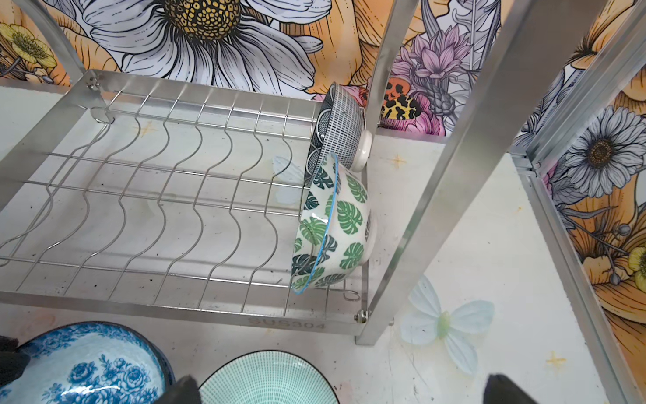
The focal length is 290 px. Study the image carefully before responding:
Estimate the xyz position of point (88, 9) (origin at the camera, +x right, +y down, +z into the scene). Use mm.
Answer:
(-314, -242, 441)

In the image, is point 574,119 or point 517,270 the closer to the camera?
point 517,270

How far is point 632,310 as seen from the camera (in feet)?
1.11

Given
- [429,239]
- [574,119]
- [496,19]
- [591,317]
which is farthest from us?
[574,119]

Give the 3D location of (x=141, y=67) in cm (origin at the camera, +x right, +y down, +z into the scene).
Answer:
(-28.0, -19.4, 49.5)

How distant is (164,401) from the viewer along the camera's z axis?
8.0 centimetres

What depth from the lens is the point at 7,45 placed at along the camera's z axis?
1.622ft

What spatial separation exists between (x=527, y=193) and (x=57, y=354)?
0.58 m

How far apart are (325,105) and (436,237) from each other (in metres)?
0.27

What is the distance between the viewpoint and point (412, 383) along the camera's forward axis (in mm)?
271

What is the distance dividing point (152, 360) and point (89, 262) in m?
0.17

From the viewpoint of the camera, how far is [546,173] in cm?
51.9

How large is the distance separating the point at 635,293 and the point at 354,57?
0.48m

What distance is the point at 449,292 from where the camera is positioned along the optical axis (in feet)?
1.08

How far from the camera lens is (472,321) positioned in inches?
12.24

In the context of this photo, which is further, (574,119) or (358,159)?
(574,119)

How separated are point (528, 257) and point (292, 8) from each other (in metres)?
0.44

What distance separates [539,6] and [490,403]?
0.10 m

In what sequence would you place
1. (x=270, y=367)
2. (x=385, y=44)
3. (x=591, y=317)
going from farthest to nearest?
(x=591, y=317), (x=385, y=44), (x=270, y=367)

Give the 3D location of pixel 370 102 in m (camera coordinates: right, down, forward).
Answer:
(0.063, -0.119, 0.390)

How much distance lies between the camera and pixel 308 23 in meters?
0.42

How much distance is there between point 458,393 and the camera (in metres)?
0.27
